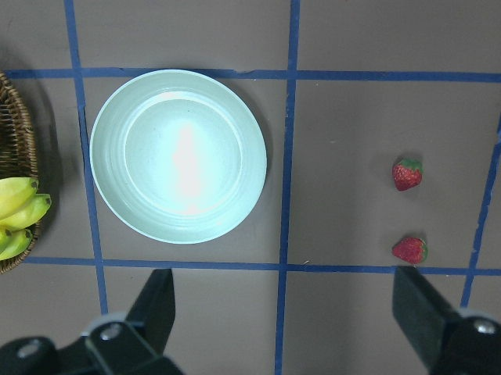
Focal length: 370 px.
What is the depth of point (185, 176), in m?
0.431
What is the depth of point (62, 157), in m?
0.435
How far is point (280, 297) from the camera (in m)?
0.484
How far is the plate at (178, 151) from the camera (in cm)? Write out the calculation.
Real size ≈ 19.6 cm
Opposite edges: (90, 156), (265, 156)
Apparent size = 265 − 90 = 175 px
Distance = focal length × real size ÷ apparent size = 370 × 19.6 ÷ 175 = 41.4 cm
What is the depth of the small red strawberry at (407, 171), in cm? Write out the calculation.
Real size ≈ 3.3 cm
Opposite edges: (404, 158), (411, 186)
Apparent size = √((411 − 404)² + (186 − 158)²) = 29 px
Distance = focal length × real size ÷ apparent size = 370 × 3.3 ÷ 29 = 42.1 cm
